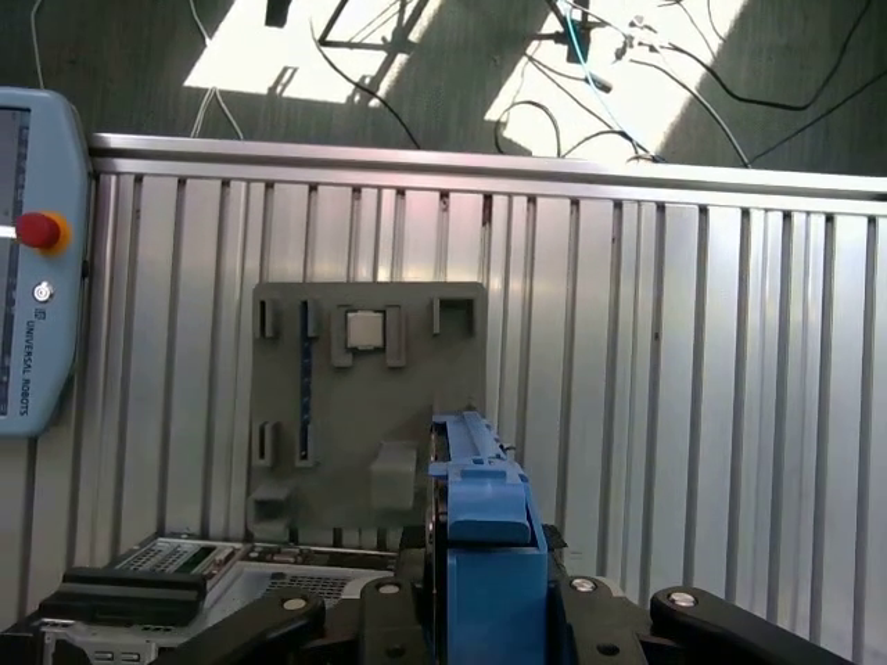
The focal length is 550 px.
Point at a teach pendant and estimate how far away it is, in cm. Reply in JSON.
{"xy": [35, 265], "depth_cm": 46.0}
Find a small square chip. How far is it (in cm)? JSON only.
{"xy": [365, 327], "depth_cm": 48.0}
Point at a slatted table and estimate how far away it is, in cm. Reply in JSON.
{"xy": [665, 347], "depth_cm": 50.4}
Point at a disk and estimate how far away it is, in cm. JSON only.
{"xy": [487, 521], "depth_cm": 12.0}
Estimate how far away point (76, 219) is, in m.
0.465
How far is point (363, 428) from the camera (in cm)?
48.6
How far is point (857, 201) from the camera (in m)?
0.509
